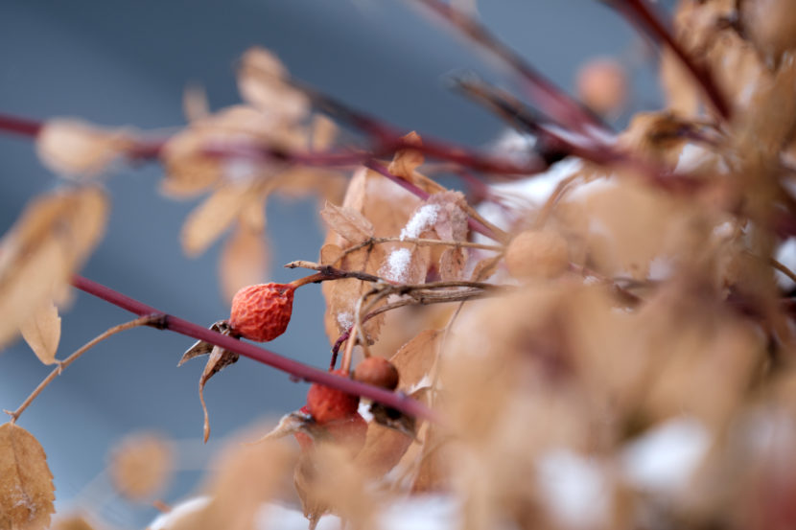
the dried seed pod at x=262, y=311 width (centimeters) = 1
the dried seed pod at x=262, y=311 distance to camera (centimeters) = 17
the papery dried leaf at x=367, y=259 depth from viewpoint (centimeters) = 19
